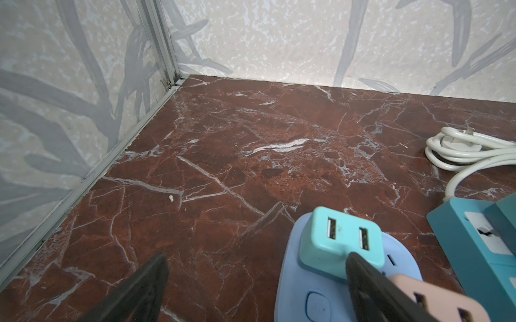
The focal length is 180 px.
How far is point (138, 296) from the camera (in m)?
0.073
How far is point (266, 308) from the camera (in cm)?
14.4
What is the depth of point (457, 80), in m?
0.372
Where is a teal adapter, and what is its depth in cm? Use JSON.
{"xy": [337, 234], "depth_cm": 10.6}
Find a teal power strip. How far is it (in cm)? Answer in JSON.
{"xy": [468, 253], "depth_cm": 15.4}
